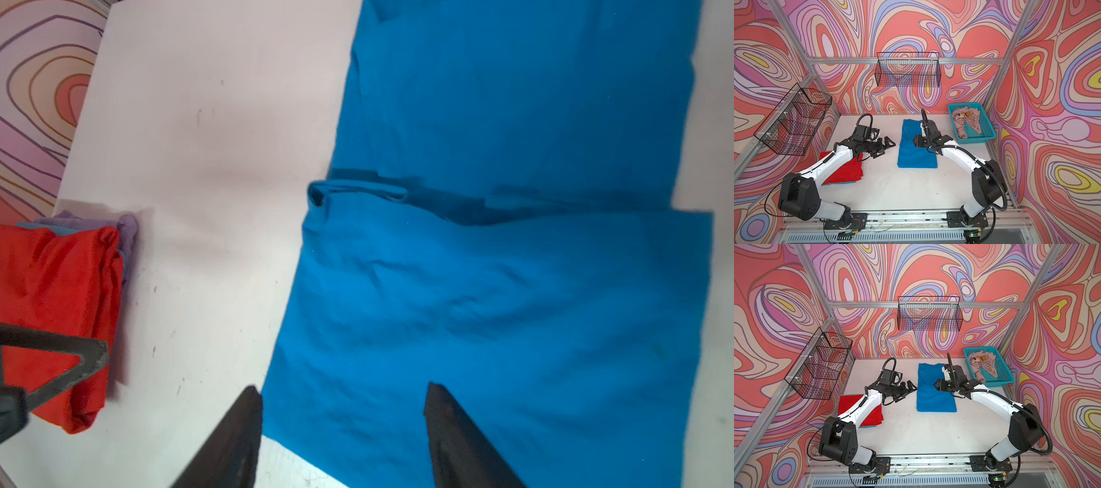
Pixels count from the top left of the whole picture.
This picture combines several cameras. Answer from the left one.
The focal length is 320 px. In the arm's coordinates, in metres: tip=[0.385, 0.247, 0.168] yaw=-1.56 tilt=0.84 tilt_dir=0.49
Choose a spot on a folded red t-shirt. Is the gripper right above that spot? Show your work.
Folded red t-shirt: at (49, 292)
Where the gripper would land: (434, 348)
Gap right in the image: about -0.419 m
Gap up in the image: about 0.044 m
Image right, in the arm's axes = (cos(yaw), sin(yaw)) = (cos(-1.56), sin(-1.56)) = (0.011, -1.000)
Image up, in the arm's axes = (-sin(yaw), cos(yaw)) = (1.000, 0.011)
Move = gap right * image right + gap up * image up = -0.419 * (0.011, -1.000) + 0.044 * (1.000, 0.011) = (0.039, 0.419) m
Goal = tip + move = (0.385, 0.247) + (0.039, 0.419) = (0.424, 0.666) m
Distance to move = sqrt(0.039^2 + 0.419^2) = 0.421 m
Lined up (within 0.02 m)? 0.421 >= 0.02, so no
